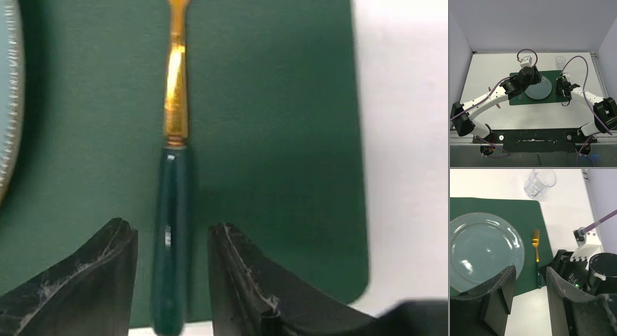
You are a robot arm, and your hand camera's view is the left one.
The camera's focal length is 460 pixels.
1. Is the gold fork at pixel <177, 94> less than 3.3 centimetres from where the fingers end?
no
